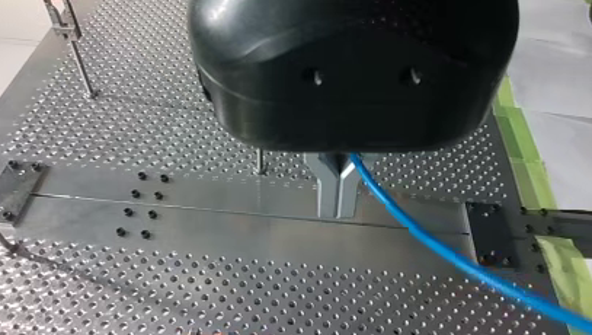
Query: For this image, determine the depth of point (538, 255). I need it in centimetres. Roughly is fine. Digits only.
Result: 57
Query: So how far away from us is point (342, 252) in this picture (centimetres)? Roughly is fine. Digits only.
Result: 55
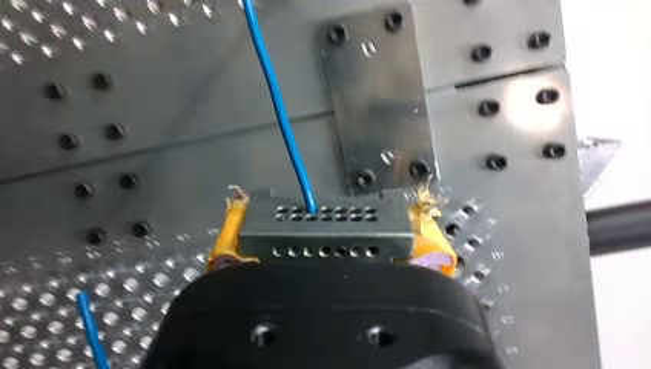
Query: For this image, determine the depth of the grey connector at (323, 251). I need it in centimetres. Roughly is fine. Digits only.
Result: 12
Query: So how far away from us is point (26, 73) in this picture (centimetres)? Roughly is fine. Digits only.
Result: 28
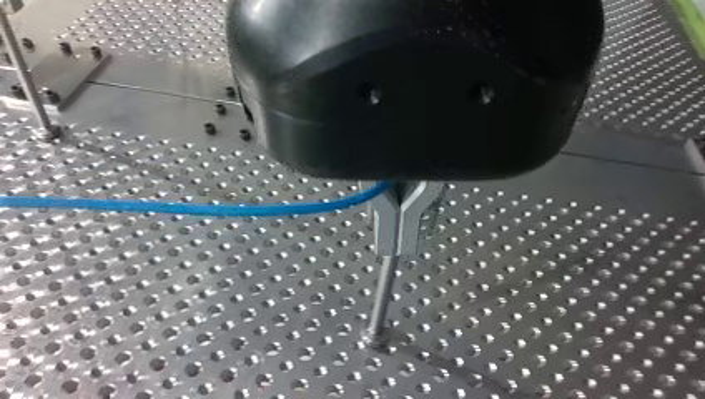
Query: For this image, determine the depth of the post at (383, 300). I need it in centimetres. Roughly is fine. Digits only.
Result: 28
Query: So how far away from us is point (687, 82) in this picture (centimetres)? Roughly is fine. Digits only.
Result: 58
